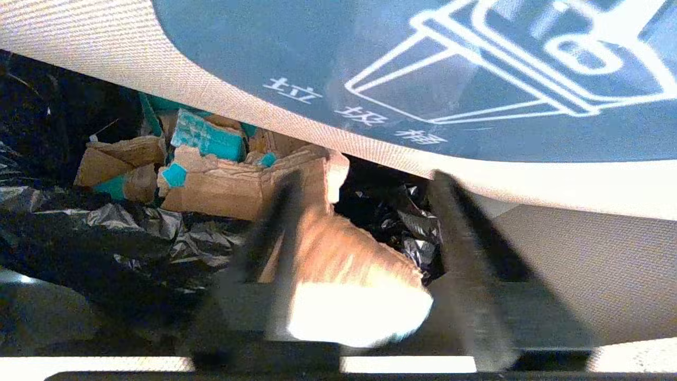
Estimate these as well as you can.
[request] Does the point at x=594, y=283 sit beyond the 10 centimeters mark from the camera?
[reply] yes
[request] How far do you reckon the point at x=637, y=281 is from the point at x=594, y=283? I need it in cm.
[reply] 2.1
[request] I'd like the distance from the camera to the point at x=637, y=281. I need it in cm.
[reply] 19.9
